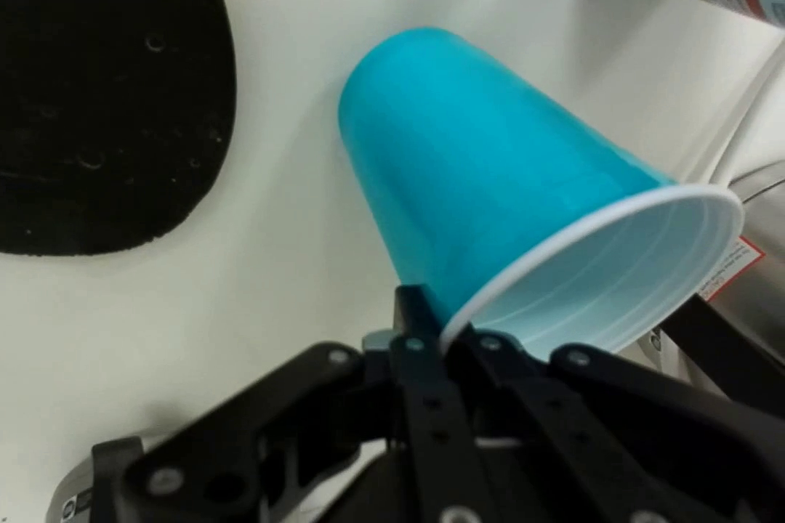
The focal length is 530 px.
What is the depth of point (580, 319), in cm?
19.3
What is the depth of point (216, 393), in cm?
32.8
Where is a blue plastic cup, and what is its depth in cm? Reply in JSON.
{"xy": [456, 151], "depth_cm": 15.4}
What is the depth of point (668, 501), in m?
0.07
